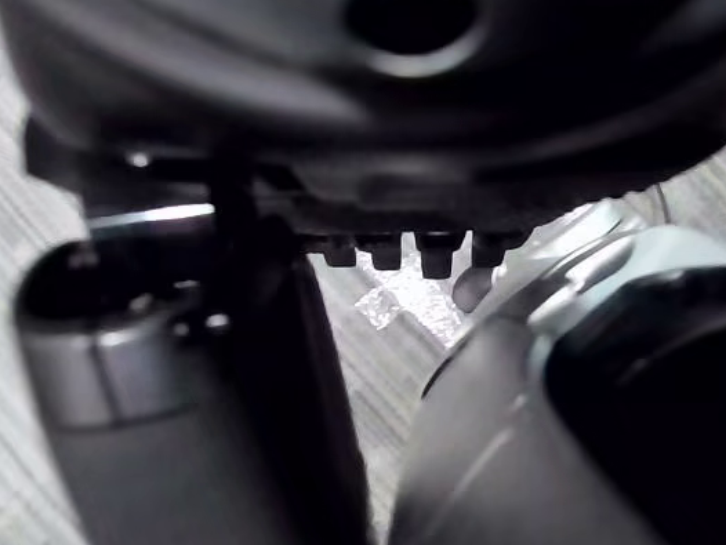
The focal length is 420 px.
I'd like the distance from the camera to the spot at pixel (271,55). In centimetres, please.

4.6 centimetres

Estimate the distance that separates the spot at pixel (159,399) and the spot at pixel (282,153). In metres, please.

0.032 metres

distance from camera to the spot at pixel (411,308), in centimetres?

66.9 centimetres

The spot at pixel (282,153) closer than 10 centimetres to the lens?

Yes

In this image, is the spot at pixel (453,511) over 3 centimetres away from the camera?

Yes

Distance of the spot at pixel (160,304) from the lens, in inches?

1.8 inches

